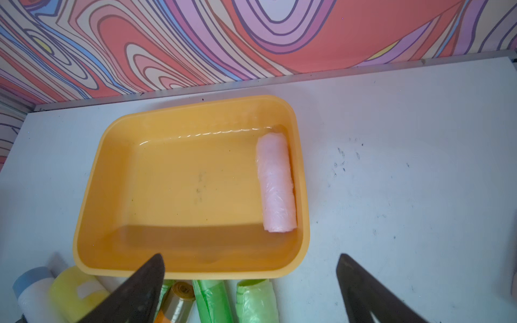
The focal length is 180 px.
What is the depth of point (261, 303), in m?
0.232
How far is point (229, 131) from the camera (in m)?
0.364
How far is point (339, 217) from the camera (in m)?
0.288
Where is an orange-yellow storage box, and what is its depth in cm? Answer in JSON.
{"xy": [92, 196], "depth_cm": 31.0}
